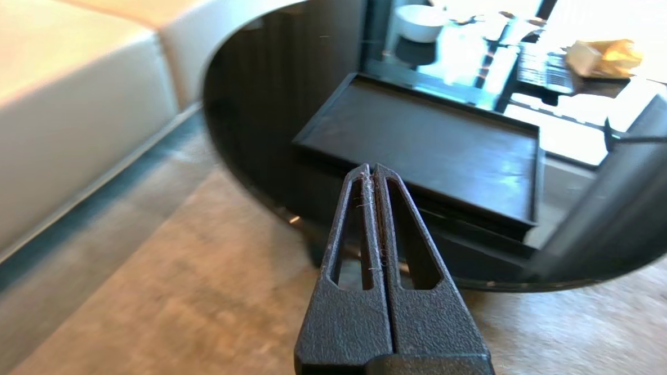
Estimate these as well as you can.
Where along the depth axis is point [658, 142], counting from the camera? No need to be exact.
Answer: 65 centimeters.
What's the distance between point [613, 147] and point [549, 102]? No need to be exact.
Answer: 15 centimeters.
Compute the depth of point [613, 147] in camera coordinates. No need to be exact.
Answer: 62 centimeters.
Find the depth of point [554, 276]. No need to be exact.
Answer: 43 centimeters.
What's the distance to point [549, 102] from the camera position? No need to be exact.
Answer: 71 centimeters.
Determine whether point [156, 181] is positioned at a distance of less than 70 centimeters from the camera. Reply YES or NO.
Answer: NO.
